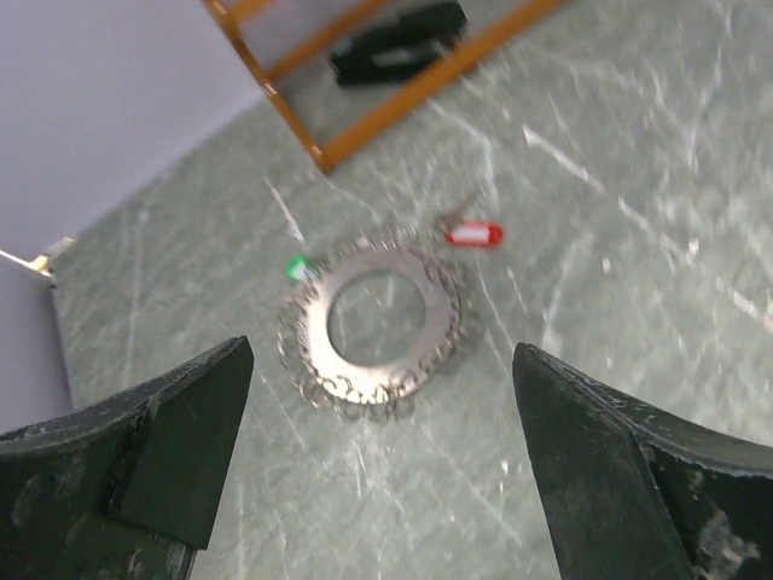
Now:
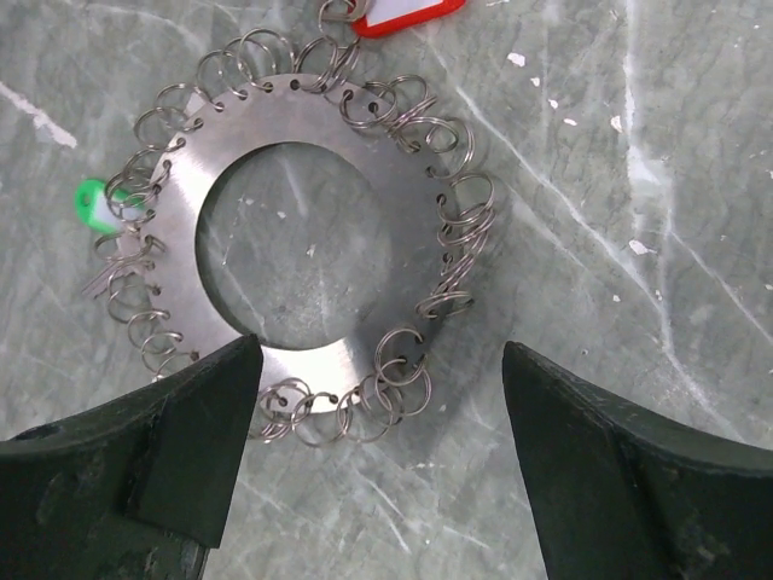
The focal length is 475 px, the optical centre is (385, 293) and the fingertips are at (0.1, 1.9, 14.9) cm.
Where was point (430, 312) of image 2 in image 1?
[426, 369]
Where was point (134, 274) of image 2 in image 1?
[296, 303]
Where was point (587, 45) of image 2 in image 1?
[542, 277]
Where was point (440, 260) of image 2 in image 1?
[440, 345]
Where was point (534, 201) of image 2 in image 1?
[495, 335]
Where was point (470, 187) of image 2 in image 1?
[468, 319]
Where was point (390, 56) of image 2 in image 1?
[456, 253]
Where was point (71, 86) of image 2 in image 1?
[314, 218]
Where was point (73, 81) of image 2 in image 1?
[316, 216]
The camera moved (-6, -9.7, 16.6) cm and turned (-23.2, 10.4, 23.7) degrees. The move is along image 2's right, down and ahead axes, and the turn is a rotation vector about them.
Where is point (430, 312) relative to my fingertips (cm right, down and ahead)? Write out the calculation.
Match in image 1: (426, 369)
Lens distortion: small
With the camera's turn undone = (426, 369) rotated by (23.2, -10.4, -23.7) degrees = (328, 173)
Parallax in y = 173 - 312 = -139 px
Pixels from centre = 173 - 293 = -120 px
Depth = (focal length · move down - pixels from centre · move ahead) / parallax = (475 · (-9.7) - (-120) · 16.6) / (-139) = (-4607.5 - (-1992)) / (-139) = -2615.5 / (-139) = 18.8 cm
Right of the camera = (x - centre x) · depth / focal length = (430 - 385) · 18.8 / 475 = 1.8 cm
Down from the camera = (y - centre y) · depth / focal length = (312 - 293) · 18.8 / 475 = 0.8 cm
Offset = (right, down, depth) - fingertips = (1.8, 0.8, 18.8) - (0.1, 1.9, 14.9) = (1.7, -1.1, 3.9) cm
Would the fingertips close on that exact spot? no
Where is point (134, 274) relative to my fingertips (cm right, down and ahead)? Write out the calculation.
Match in image 1: (296, 303)
Lens distortion: small
With the camera's turn undone = (296, 303) rotated by (23.2, -10.4, -23.7) degrees = (166, 162)
Parallax in y = 162 - 274 = -112 px
Pixels from centre = 162 - 293 = -131 px
Depth = (focal length · move down - pixels from centre · move ahead) / parallax = (475 · (-9.7) - (-131) · 16.6) / (-112) = (-4607.5 - (-2174.6)) / (-112) = -2432.9 / (-112) = 21.7 cm
Right of the camera = (x - centre x) · depth / focal length = (134 - 385) · 21.7 / 475 = -11.5 cm
Down from the camera = (y - centre y) · depth / focal length = (274 - 293) · 21.7 / 475 = -0.9 cm
Offset = (right, down, depth) - fingertips = (-11.5, -0.9, 21.7) - (0.1, 1.9, 14.9) = (-11.6, -2.8, 6.8) cm
Would the fingertips close on that exact spot? no
